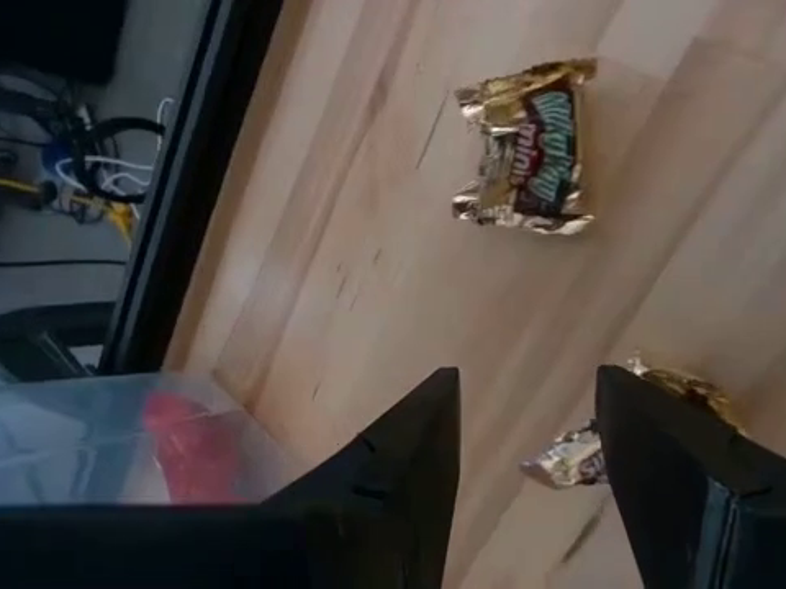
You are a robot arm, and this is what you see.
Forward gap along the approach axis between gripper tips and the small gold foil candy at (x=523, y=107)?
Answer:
around 48 mm
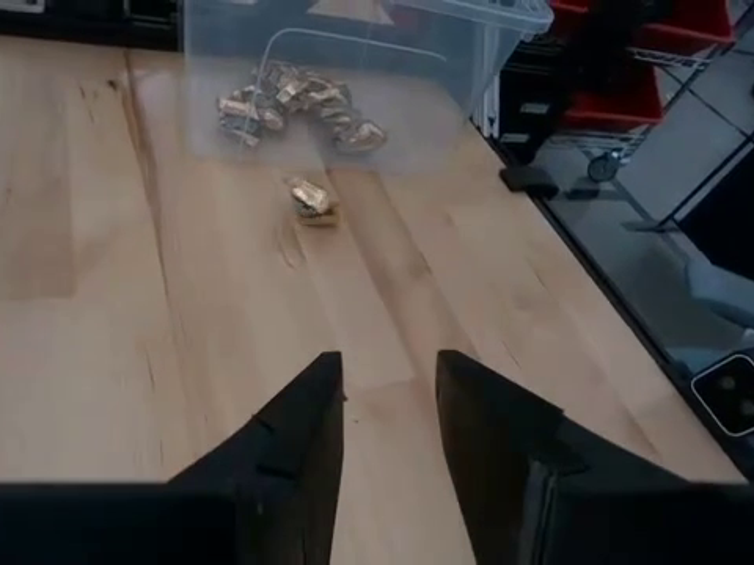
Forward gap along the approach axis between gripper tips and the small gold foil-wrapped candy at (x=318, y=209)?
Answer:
around 254 mm
